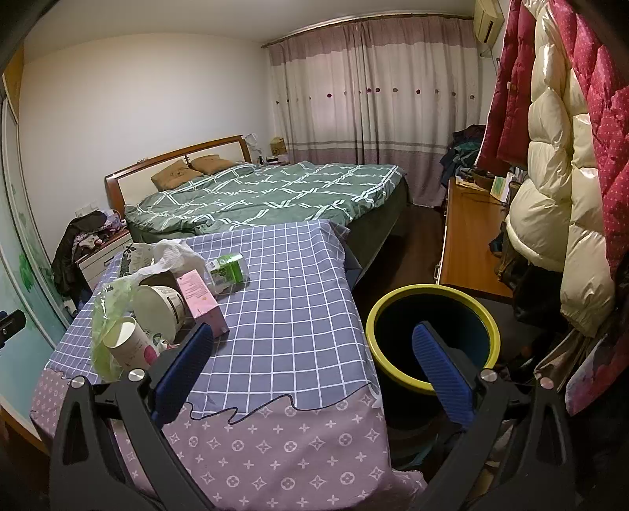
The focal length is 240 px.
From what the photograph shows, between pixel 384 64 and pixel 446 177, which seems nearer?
pixel 446 177

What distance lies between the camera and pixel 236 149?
2.91 metres

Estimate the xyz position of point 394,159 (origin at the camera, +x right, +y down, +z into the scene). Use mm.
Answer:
(1024, -1207, 2704)

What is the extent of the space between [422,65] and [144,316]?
10.607 feet

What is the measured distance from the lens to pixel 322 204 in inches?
48.13

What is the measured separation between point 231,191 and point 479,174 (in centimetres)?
197.7

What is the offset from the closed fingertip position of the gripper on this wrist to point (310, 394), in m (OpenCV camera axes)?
(-0.002, 0.111, 0.101)

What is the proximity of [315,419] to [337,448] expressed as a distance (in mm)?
40

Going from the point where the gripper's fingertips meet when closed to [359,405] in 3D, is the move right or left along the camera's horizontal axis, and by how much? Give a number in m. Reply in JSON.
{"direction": "right", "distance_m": 0.048}

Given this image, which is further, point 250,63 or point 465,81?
point 250,63

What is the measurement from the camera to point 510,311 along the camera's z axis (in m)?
0.52

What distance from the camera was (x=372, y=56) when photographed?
7.038 ft

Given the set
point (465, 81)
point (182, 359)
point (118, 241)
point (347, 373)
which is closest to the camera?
point (182, 359)

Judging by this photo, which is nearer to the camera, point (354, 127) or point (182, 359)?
point (182, 359)

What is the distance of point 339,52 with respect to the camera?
2.30 meters

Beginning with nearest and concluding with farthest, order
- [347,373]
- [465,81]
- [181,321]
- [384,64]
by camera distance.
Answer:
[347,373] → [181,321] → [465,81] → [384,64]

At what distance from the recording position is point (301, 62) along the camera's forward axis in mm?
2594

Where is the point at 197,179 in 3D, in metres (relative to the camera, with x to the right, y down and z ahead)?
(-1.154, -0.783, 2.152)

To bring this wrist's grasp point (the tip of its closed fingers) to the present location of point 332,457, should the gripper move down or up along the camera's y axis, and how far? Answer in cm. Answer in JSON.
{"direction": "down", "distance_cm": 14.7}

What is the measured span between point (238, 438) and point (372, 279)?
159.9 cm

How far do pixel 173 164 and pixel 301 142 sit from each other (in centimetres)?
184.5

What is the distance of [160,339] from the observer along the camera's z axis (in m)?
0.28

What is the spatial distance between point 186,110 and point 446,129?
3047mm

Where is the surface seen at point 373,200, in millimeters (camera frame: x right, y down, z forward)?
(357, -329, 1350)

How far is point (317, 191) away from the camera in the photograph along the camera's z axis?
150.3 cm

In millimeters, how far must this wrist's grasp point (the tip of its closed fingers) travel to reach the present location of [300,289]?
268

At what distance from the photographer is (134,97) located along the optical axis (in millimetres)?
1582
